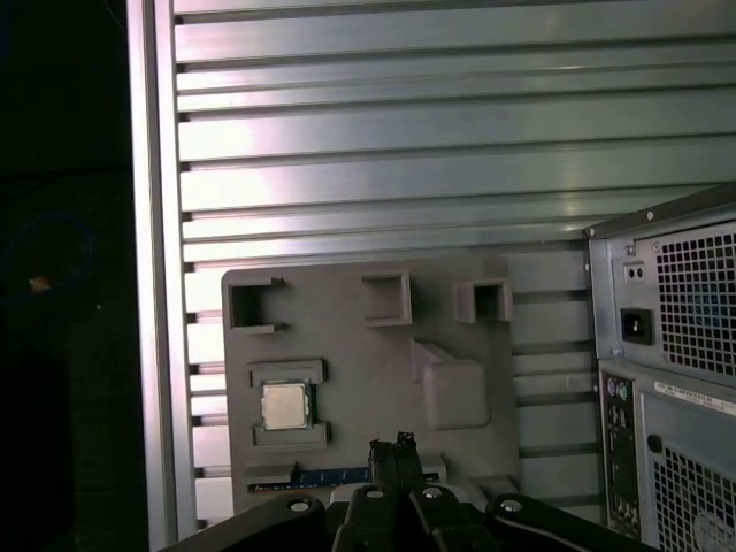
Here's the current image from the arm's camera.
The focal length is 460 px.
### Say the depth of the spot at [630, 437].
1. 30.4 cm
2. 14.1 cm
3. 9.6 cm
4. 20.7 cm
1. 30.4 cm

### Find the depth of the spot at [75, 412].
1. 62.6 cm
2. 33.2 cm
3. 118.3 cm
3. 118.3 cm

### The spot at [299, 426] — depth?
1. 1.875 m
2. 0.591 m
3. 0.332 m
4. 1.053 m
3. 0.332 m

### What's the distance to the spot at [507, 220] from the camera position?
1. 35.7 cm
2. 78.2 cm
1. 35.7 cm

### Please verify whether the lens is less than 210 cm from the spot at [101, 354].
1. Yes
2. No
1. Yes

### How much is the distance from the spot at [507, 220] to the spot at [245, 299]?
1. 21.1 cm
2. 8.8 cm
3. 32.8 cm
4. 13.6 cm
1. 21.1 cm

